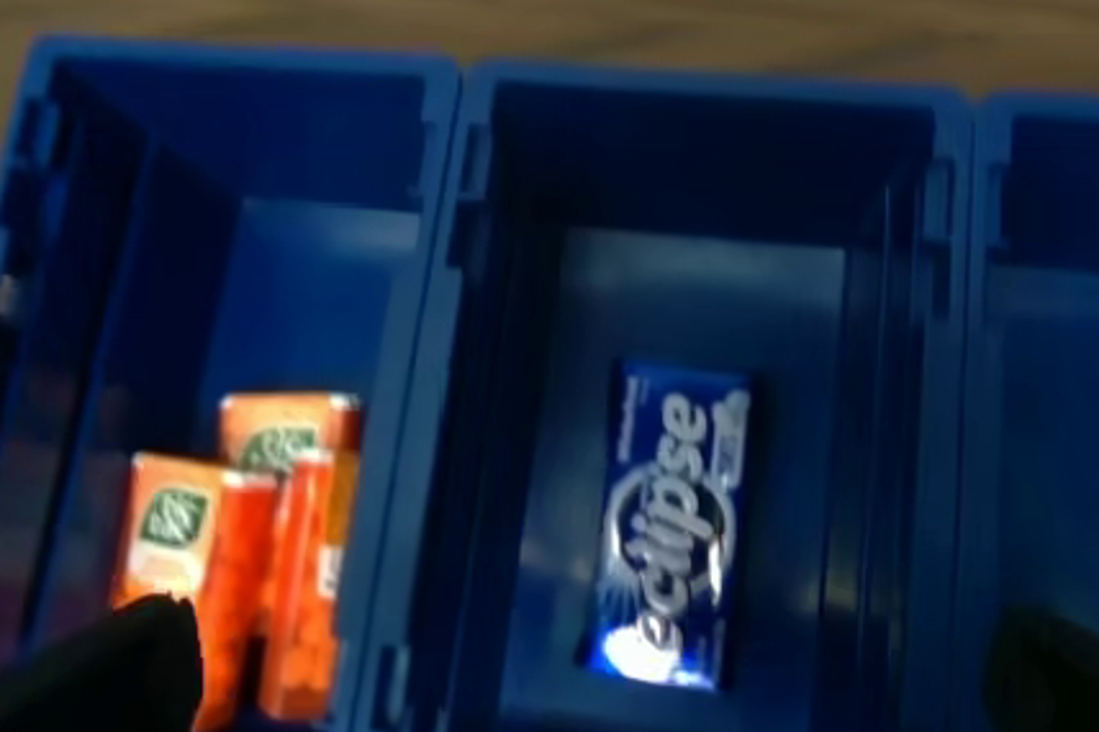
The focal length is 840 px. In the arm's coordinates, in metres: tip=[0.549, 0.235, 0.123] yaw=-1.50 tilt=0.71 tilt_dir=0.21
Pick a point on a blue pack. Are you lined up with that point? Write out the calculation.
Blue pack: at (668, 517)
Where the gripper would land if it went straight down: (655, 565)
Error right in the picture ≈ 0.003 m
Error up in the picture ≈ 0.012 m
Picture right, in the arm's axes = (cos(yaw), sin(yaw)) = (cos(-1.50), sin(-1.50)) = (0.071, -0.997)
Picture up, in the arm's axes = (-sin(yaw), cos(yaw)) = (0.997, 0.071)
Move = error right × picture right + error up × picture up = 0.003 × (0.071, -0.997) + 0.012 × (0.997, 0.071) = (0.012, -0.002) m
Goal = tip + move = (0.549, 0.235) + (0.012, -0.002) = (0.561, 0.233) m
Distance to move = √(0.012² + (-0.002)²) = 0.012 m
Lined up (within 0.02 m)? 0.012 < 0.02, so yes
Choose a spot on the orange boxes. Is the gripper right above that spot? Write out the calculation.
Orange boxes: at (245, 550)
Where the gripper would land if it went straight down: (655, 565)
Error right in the picture ≈ -0.100 m
Error up in the picture ≈ 0.000 m
Picture right, in the arm's axes = (cos(yaw), sin(yaw)) = (cos(-1.50), sin(-1.50)) = (0.071, -0.997)
Picture up, in the arm's axes = (-sin(yaw), cos(yaw)) = (0.997, 0.071)
Move = error right × picture right + error up × picture up = -0.100 × (0.071, -0.997) + 0.000 × (0.997, 0.071) = (-0.007, 0.100) m
Goal = tip + move = (0.549, 0.235) + (-0.007, 0.100) = (0.542, 0.335) m
Distance to move = √((-0.007)² + 0.100²) = 0.100 m
Lined up (within 0.02 m)? 0.100 ≥ 0.02, so no
